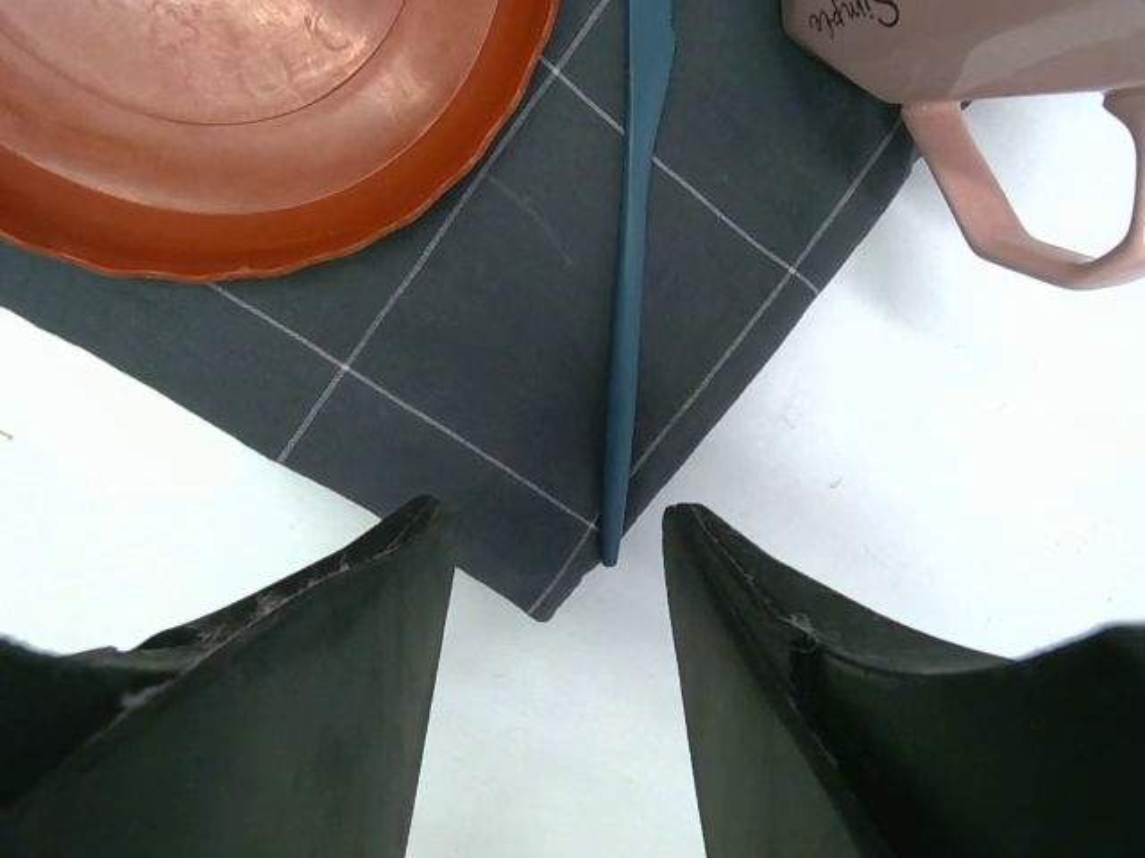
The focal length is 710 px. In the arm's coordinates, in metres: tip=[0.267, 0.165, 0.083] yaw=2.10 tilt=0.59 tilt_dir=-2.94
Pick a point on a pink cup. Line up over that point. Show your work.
Pink cup: pixel (924, 54)
Going straight down, the gripper lands at: (513, 422)
Error right in the picture ≈ 0.080 m
Error up in the picture ≈ 0.093 m
Picture right, in the arm's axes = (cos(yaw), sin(yaw)) = (cos(2.10), sin(2.10)) = (-0.505, 0.863)
Picture up, in the arm's axes = (-sin(yaw), cos(yaw)) = (-0.863, -0.505)
Move = error right × picture right + error up × picture up = 0.080 × (-0.505, 0.863) + 0.093 × (-0.863, -0.505) = (-0.121, 0.022) m
Target = tip + move = (0.267, 0.165) + (-0.121, 0.022) = (0.146, 0.187) m
Length of the move = √((-0.121)² + 0.022²) = 0.123 m
Lined up already (within 0.02 m)? 0.123 ≥ 0.02, so no
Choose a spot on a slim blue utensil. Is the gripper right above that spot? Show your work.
Slim blue utensil: pixel (630, 286)
Going straight down, the gripper lands at: (513, 422)
Error right in the picture ≈ 0.035 m
Error up in the picture ≈ 0.040 m
Picture right, in the arm's axes = (cos(yaw), sin(yaw)) = (cos(2.10), sin(2.10)) = (-0.505, 0.863)
Picture up, in the arm's axes = (-sin(yaw), cos(yaw)) = (-0.863, -0.505)
Move = error right × picture right + error up × picture up = 0.035 × (-0.505, 0.863) + 0.040 × (-0.863, -0.505) = (-0.052, 0.010) m
Target = tip + move = (0.267, 0.165) + (-0.052, 0.010) = (0.215, 0.175) m
Length of the move = √((-0.052)² + 0.010²) = 0.053 m
Lined up (within 0.02 m)? 0.053 ≥ 0.02, so no
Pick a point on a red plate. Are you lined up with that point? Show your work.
Red plate: pixel (188, 138)
Going straight down, the gripper lands at: (513, 422)
Error right in the picture ≈ -0.078 m
Error up in the picture ≈ 0.078 m
Picture right, in the arm's axes = (cos(yaw), sin(yaw)) = (cos(2.10), sin(2.10)) = (-0.505, 0.863)
Picture up, in the arm's axes = (-sin(yaw), cos(yaw)) = (-0.863, -0.505)
Move = error right × picture right + error up × picture up = -0.078 × (-0.505, 0.863) + 0.078 × (-0.863, -0.505) = (-0.028, -0.107) m
Target = tip + move = (0.267, 0.165) + (-0.028, -0.107) = (0.239, 0.058) m
Length of the move = √((-0.028)² + (-0.107)²) = 0.111 m
Lined up (within 0.02 m)? 0.111 ≥ 0.02, so no
